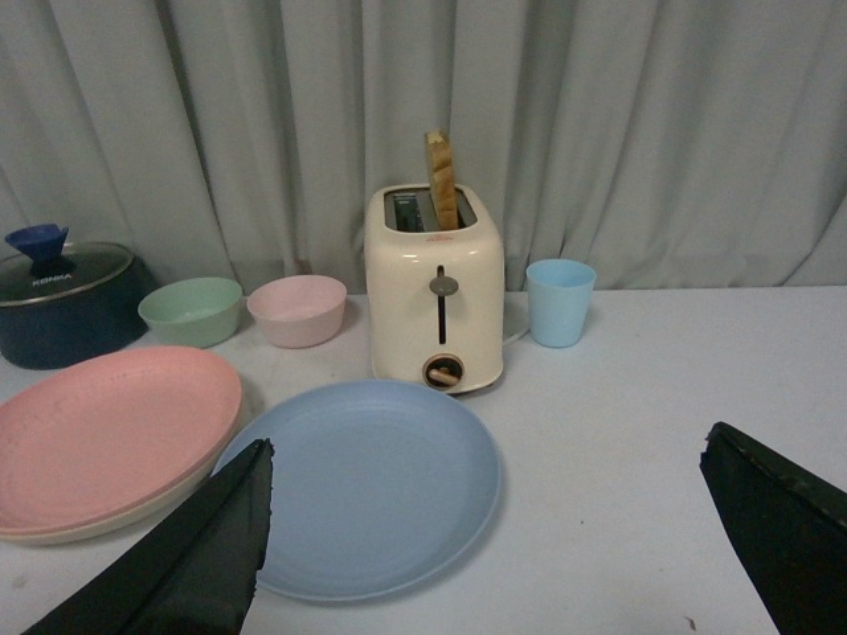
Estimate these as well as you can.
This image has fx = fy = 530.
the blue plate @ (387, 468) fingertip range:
361 mm
